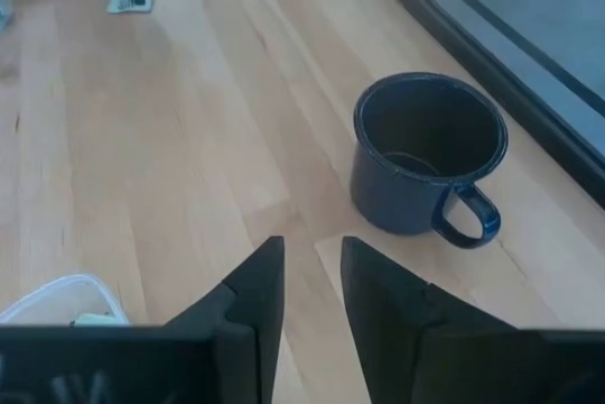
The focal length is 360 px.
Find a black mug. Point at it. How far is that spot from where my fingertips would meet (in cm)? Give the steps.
Where the fingertips would meet: pixel (314, 264), depth ≈ 10.9 cm
Black mug: pixel (430, 130), depth ≈ 30.4 cm
Forward = object depth - fingertip depth = 30.4 - 10.9 = 19.5 cm
Right of the fingertips ≈ 11.6 cm
Down from the fingertips ≈ -7.8 cm
Total distance = sqrt(forward^2 + right^2 + down^2) = sqrt(19.5^2 + 11.6^2 + (-7.8)^2) = 24.0 cm
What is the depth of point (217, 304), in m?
0.066
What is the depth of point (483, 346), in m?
0.043
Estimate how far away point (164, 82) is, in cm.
41.0
